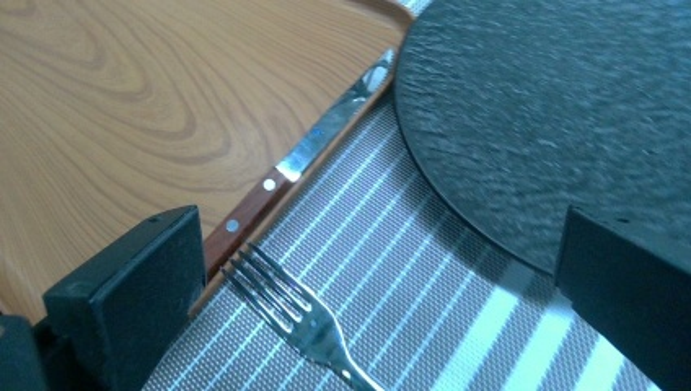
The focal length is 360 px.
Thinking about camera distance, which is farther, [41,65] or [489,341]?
[41,65]

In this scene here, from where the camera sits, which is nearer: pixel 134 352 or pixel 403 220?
pixel 134 352

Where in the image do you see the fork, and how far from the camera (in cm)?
[297, 313], 16.5 cm

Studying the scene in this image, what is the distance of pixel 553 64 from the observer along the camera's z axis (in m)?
0.201

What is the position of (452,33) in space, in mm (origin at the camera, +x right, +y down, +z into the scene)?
(62, -94, 205)

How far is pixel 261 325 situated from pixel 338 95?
0.135 meters

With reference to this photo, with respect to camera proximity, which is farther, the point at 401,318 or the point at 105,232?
the point at 105,232

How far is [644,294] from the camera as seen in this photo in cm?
6.6

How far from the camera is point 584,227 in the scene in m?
0.079

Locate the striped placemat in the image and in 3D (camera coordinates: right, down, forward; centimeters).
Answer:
[424,269], at (3.8, 3.6, 17.0)

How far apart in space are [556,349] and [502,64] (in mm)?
149

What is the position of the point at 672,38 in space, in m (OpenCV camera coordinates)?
(0.182, -0.087, 0.197)

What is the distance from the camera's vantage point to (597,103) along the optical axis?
0.189 metres

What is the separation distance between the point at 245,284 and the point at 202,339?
31 millimetres

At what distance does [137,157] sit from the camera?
0.668ft

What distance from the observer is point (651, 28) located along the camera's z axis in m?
0.202

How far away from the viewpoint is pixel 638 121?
0.598 feet

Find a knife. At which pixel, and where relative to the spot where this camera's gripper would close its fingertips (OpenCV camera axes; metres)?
[305,163], offset (-0.030, -0.023, 0.076)

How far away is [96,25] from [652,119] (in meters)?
0.354

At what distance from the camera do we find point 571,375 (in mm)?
148
